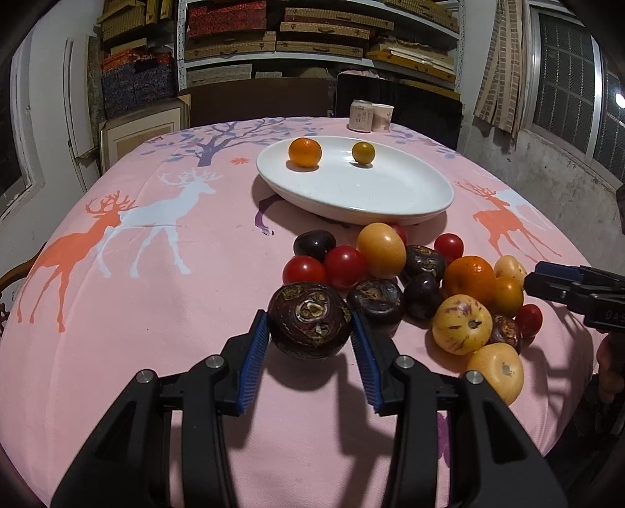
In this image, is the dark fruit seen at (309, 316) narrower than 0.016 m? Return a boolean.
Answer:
False
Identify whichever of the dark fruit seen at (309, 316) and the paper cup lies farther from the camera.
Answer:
The paper cup.
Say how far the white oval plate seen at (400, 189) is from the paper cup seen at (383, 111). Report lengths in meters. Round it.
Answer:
0.42 m.
